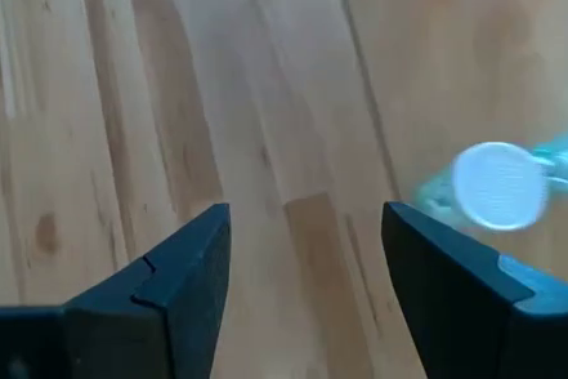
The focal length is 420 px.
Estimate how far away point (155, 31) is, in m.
0.37
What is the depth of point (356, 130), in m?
0.34
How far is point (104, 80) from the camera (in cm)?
36.6
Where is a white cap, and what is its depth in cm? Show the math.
Location: (499, 178)
Endpoints: (500, 143), (500, 230)
Size in pixels = 230 - 143 = 87 px
Real size ~ 2.5 cm
Depth = focal length * real size / size in pixels = 420 * 2.5 / 87 = 12.1 cm
